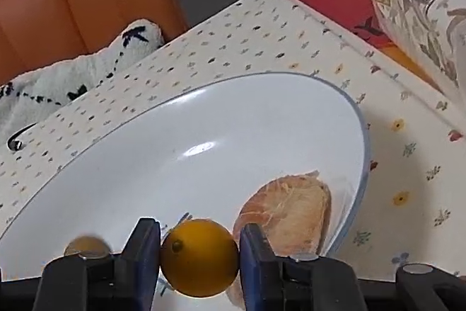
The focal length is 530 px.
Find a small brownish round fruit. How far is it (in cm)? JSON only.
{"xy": [197, 250], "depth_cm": 12.7}
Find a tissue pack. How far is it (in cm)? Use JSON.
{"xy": [464, 3], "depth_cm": 21.5}
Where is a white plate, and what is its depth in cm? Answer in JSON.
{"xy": [197, 154], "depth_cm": 30.6}
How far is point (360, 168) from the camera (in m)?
0.184
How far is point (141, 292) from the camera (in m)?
0.100
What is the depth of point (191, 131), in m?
0.314
